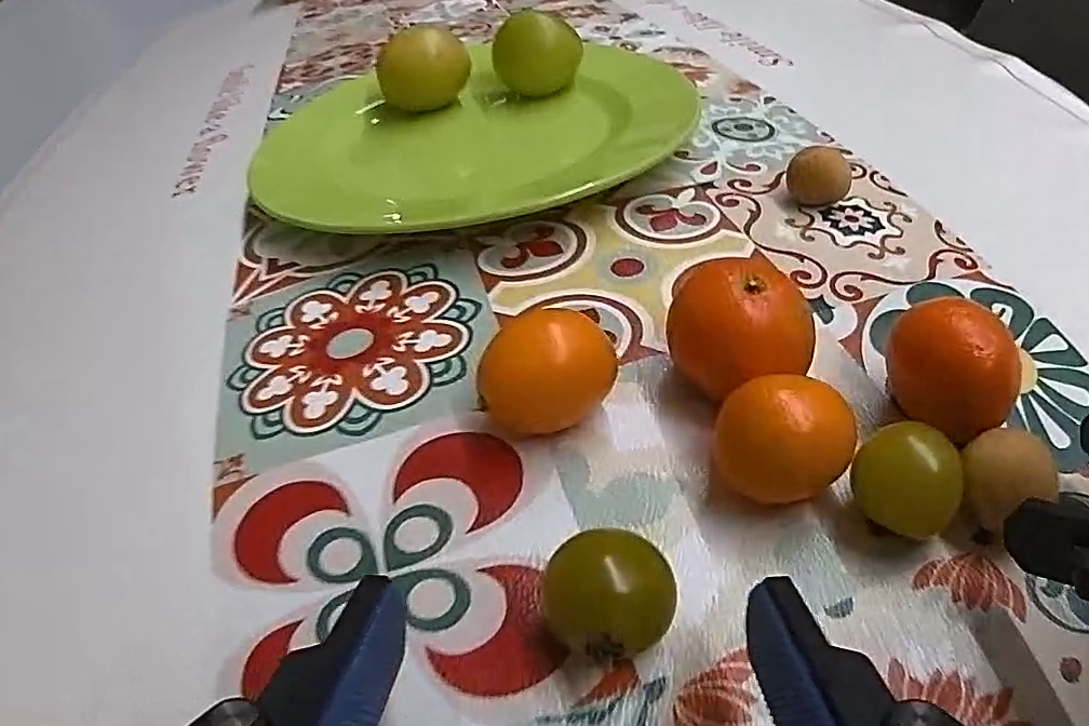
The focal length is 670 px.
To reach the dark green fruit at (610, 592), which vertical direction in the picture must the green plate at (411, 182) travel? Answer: Down
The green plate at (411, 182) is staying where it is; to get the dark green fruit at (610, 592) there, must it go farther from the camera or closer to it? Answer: Farther
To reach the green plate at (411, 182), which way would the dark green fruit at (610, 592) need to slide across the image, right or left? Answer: Left
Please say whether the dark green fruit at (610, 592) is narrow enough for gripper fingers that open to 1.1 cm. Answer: No
